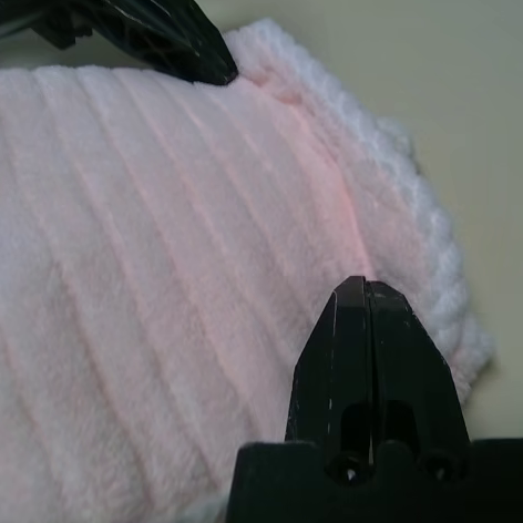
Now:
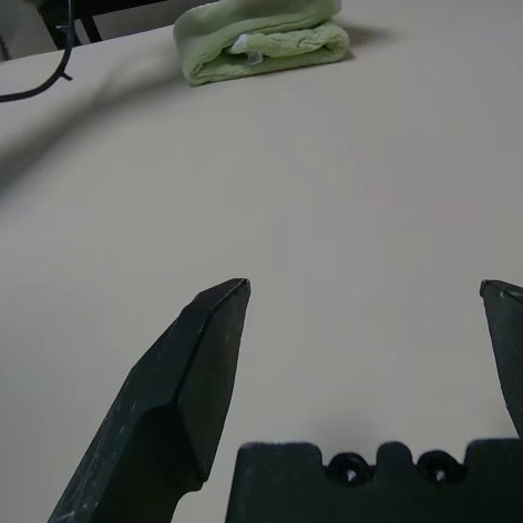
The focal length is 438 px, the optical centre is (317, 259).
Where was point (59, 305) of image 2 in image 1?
out of view
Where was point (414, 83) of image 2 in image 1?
out of view
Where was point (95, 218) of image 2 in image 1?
out of view
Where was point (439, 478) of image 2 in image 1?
on the gripper
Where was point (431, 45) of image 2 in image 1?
out of view
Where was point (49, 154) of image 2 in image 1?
out of view
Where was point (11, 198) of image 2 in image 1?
out of view
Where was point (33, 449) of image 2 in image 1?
out of view
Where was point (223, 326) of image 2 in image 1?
on the gripper
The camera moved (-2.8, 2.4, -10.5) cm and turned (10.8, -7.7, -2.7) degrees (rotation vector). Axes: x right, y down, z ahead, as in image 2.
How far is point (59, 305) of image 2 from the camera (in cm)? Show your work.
Same point in image 1: out of view, so can't triangulate
Depth ~ 23.9 cm
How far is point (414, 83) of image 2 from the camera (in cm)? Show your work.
Same point in image 1: out of view, so can't triangulate
Depth ~ 43.5 cm
